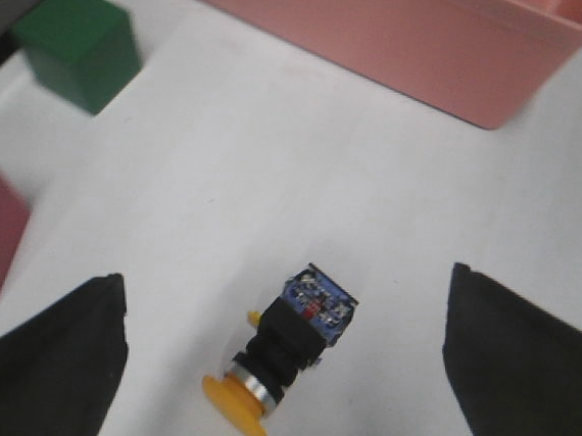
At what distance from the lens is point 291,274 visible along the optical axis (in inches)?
10.93

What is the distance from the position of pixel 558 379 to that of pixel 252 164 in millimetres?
242

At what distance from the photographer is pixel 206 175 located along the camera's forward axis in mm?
298

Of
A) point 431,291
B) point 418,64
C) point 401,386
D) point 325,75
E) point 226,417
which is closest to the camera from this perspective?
point 226,417

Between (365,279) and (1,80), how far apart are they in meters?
0.25

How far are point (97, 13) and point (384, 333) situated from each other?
0.24 meters

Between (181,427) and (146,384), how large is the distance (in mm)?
26

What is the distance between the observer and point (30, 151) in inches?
11.55

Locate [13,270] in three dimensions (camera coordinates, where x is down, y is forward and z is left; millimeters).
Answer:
(27, 264, 144)

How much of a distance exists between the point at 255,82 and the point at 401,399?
20.9cm

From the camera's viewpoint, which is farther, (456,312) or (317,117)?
(317,117)

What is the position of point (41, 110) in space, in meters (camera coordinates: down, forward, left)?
(-0.065, 0.305, 0.152)

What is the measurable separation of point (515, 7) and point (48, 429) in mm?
253

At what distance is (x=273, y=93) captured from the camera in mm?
326

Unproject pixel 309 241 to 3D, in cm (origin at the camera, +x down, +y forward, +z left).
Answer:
(1.3, 28.6, -1.1)

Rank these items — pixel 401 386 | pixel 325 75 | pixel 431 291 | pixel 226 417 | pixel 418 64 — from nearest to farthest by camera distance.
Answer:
pixel 226 417
pixel 401 386
pixel 431 291
pixel 418 64
pixel 325 75

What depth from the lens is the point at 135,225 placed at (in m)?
0.28

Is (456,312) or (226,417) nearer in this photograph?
(456,312)

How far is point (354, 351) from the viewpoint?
0.867 feet

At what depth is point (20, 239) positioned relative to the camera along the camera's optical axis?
0.27 m

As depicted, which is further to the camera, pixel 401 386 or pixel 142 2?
pixel 142 2

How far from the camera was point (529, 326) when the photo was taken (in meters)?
0.09

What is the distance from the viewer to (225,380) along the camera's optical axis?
0.23m
